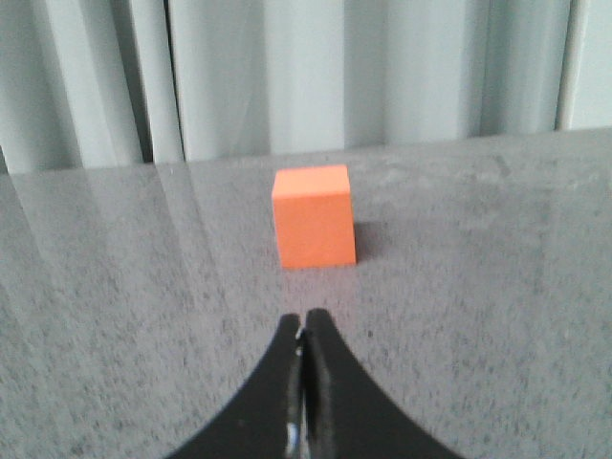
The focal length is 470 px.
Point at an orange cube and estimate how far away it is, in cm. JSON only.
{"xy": [311, 196], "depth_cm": 34.6}
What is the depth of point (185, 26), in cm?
60.5
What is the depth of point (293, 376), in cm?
8.4
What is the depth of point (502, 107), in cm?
67.9
